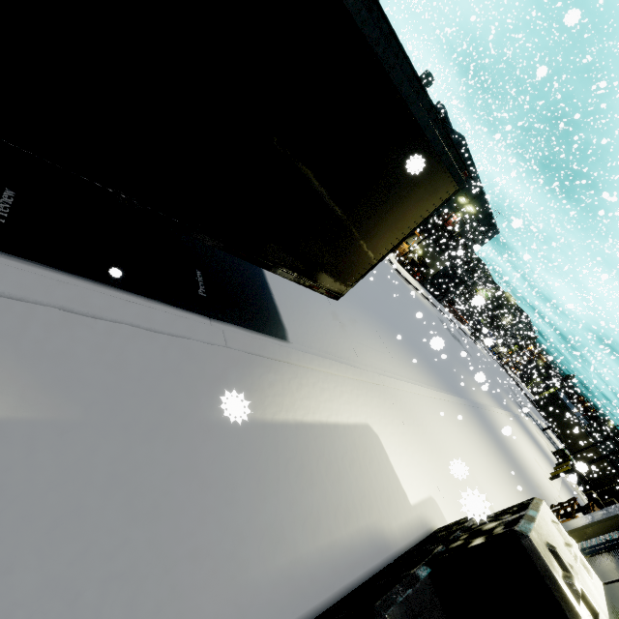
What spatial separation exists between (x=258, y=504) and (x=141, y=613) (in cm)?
129

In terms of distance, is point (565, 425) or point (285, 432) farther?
point (565, 425)

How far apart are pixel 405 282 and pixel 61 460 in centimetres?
3297

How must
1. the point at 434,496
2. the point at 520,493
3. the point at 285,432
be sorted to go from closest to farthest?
the point at 285,432 < the point at 434,496 < the point at 520,493

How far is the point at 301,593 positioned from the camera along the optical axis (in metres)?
2.95

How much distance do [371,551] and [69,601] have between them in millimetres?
3358

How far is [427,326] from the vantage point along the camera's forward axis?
2353 centimetres

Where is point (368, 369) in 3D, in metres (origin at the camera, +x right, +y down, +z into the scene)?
(1.61, 1.66, 8.52)

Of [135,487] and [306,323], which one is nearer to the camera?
[135,487]

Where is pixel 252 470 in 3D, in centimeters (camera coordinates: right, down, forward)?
(-62, 178, 342)

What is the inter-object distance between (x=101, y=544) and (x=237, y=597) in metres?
1.19

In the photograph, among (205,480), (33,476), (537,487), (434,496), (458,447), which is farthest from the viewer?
(537,487)

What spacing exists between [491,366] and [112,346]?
58842 millimetres

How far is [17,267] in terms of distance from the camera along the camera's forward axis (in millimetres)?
3105

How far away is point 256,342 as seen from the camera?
195 inches

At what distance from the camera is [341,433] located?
5.20 metres

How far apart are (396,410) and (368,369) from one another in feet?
4.41

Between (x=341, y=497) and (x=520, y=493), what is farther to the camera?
(x=520, y=493)

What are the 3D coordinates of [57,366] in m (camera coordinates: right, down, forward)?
(-2.14, 0.48, 2.63)

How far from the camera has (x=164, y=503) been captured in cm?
257

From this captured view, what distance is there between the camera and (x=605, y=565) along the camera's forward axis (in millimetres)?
5035

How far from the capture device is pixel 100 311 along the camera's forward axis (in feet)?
10.6

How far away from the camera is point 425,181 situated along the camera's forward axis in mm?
4309
